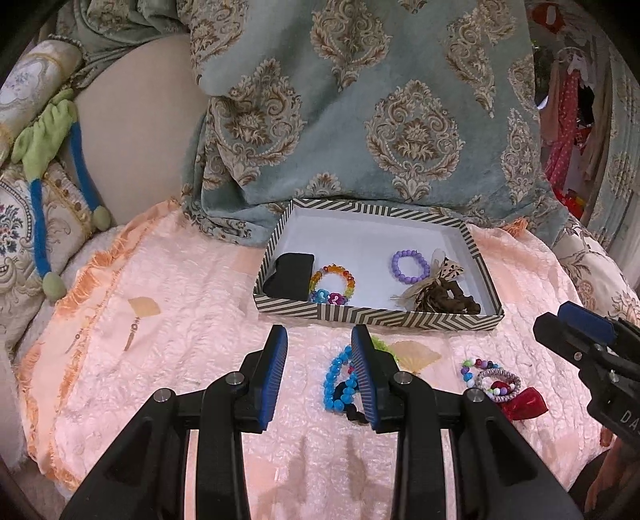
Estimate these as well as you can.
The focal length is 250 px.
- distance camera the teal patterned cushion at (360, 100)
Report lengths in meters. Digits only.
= 0.387
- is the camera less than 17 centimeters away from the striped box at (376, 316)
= No.
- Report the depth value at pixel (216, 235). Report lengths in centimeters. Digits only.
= 41.9
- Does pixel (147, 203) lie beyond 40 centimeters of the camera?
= Yes.
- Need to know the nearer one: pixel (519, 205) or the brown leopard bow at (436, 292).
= brown leopard bow at (436, 292)
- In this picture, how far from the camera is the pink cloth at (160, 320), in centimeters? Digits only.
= 28.7
